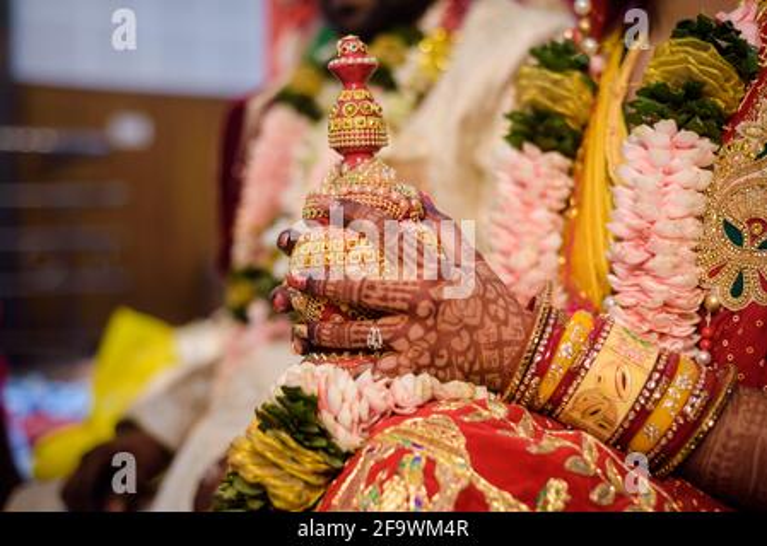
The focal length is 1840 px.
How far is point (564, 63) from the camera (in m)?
1.40
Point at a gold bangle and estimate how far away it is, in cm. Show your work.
Position in the image: (612, 384)
Edge pixels: (583, 429), (641, 338)
Size in the image = sqrt((641 - 583)**2 + (429 - 338)**2) = 108 px
Physical size ~ 6.7 cm
Depth = focal length * physical size / size in the image = 1840 * 6.7 / 108 = 114.1 cm
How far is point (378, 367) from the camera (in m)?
1.12
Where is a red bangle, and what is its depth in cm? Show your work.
Position in the image: (685, 420)
Edge pixels: (656, 466), (714, 374)
Size in the image = sqrt((714 - 656)**2 + (466 - 374)**2) = 109 px
Physical size ~ 6.7 cm
Depth = focal length * physical size / size in the image = 1840 * 6.7 / 109 = 113.1 cm
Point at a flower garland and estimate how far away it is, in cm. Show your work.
Position in the image: (672, 178)
Edge pixels: (644, 331), (702, 17)
Size in the image = sqrt((702 - 644)**2 + (331 - 17)**2) = 319 px
Physical size ~ 21.6 cm
Depth = focal length * physical size / size in the image = 1840 * 21.6 / 319 = 124.6 cm
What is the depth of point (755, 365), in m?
1.19
